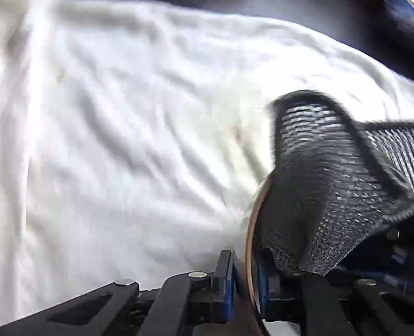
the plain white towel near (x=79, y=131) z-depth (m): 0.18
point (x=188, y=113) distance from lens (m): 0.20
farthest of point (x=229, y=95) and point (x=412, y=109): point (x=412, y=109)
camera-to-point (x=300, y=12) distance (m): 0.26
